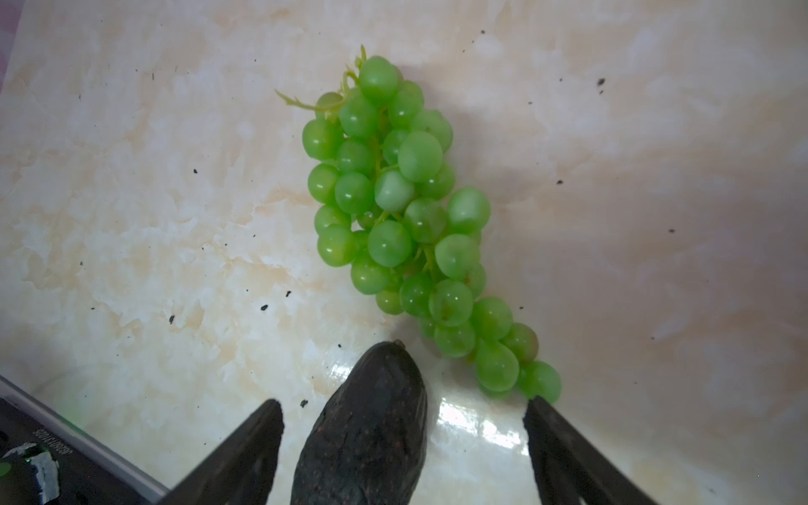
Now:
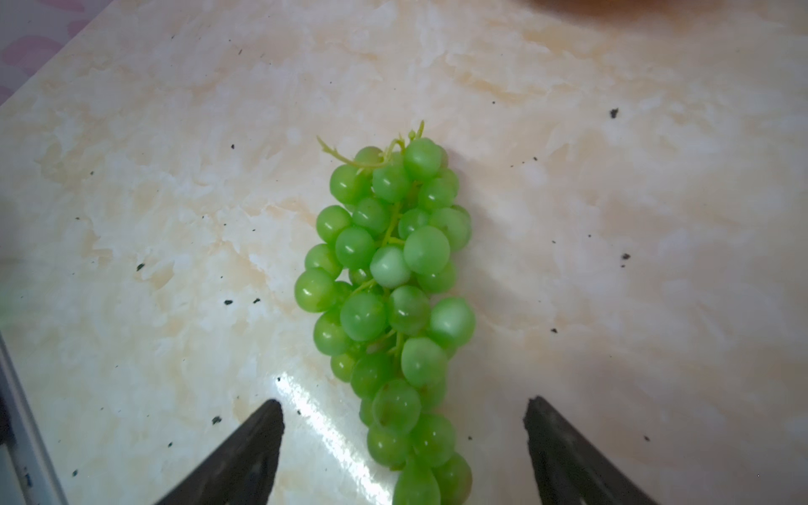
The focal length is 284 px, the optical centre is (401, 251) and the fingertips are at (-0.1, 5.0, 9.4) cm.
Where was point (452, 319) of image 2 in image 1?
[467, 206]
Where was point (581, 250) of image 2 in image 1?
[558, 97]
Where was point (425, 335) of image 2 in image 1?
[449, 233]
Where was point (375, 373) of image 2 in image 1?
[419, 290]
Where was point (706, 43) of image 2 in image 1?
out of view
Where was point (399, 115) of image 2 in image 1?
[335, 58]
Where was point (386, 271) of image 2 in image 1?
[391, 196]
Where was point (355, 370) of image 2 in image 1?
[402, 297]
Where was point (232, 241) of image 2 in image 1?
[240, 255]
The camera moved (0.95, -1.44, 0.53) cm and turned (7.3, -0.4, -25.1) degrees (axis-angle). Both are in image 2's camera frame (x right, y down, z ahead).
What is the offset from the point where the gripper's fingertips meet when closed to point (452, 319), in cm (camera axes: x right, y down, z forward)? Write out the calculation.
Match in image 1: (467, 206)
Lens distortion: small, but non-square pixels can throw off triangulation
Estimated depth ≈ 10.8 cm
Right of the camera ≈ 1.9 cm
Down from the camera ≈ 2.4 cm
From the fingertips = (right, down, depth) - fingertips = (1.9, 2.4, 10.8) - (-0.1, 5.0, 9.4) = (2.0, -2.6, 1.4) cm
Between the fingers? no
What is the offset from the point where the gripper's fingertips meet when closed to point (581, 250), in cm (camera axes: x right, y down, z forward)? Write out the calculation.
Match in image 1: (558, 97)
Lens distortion: small, but non-square pixels can throw off triangulation
Estimated depth ≈ 15.3 cm
Right of the camera = (x - centre x) × depth / focal length = (581 - 401) × 15.3 / 284 = 9.7 cm
Down from the camera = (y - centre y) × depth / focal length = (250 - 251) × 15.3 / 284 = -0.1 cm
From the fingertips = (right, down, depth) - fingertips = (9.7, -0.1, 15.3) - (-0.1, 5.0, 9.4) = (9.8, -5.1, 5.9) cm
Between the fingers? no
